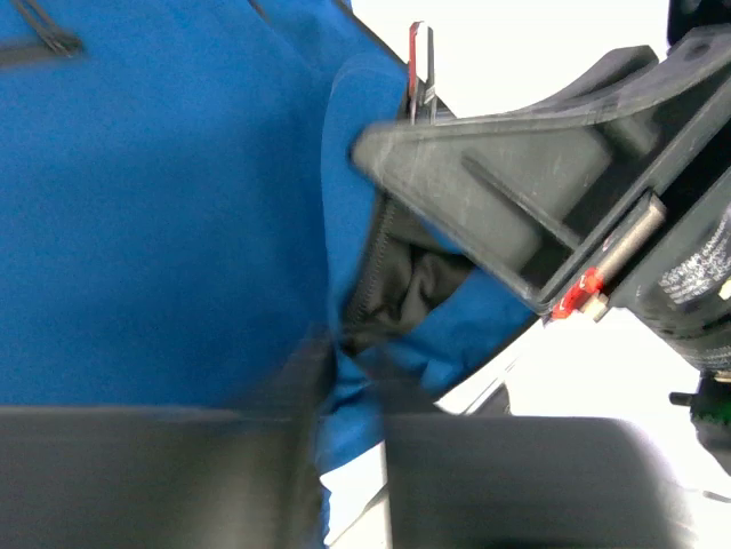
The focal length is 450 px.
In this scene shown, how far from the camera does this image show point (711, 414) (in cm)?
20.3

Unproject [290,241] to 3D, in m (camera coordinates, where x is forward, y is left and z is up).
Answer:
(0.281, 0.046, 0.022)

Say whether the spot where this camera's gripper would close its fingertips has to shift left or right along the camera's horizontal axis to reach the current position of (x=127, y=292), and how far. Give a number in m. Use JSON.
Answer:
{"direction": "left", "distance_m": 0.117}

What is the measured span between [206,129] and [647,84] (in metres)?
0.205

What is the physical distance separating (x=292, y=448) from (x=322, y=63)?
0.269m

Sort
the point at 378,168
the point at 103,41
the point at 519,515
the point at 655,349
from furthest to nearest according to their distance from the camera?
the point at 655,349, the point at 103,41, the point at 378,168, the point at 519,515

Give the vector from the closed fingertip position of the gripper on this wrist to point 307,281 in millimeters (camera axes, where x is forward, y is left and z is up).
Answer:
(140, 30, 15)

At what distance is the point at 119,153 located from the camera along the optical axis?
21.8cm

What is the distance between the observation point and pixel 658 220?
0.138 m

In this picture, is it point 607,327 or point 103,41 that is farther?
point 607,327

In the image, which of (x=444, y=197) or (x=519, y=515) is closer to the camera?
(x=519, y=515)

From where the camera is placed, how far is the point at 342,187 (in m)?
0.141

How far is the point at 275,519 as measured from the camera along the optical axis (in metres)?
0.062

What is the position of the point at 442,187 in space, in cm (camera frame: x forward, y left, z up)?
(13.9, -2.4, 2.8)

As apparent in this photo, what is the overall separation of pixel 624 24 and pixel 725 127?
0.503 metres

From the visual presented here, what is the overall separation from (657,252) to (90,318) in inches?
9.67

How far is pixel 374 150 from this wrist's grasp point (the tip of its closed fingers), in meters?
0.059

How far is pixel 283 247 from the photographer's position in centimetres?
27.9

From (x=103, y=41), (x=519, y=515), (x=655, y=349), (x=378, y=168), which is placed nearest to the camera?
(x=519, y=515)

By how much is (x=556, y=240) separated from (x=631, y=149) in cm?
3.5

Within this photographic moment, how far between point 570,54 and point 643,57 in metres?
0.495

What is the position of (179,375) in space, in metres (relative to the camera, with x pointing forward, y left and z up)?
(0.259, 0.107, -0.057)

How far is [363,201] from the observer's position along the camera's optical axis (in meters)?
0.143

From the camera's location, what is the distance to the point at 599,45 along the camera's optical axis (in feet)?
1.796

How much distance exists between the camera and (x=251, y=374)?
283 millimetres

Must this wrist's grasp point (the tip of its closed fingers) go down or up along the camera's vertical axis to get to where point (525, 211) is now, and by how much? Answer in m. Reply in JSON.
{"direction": "up", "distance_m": 0.039}
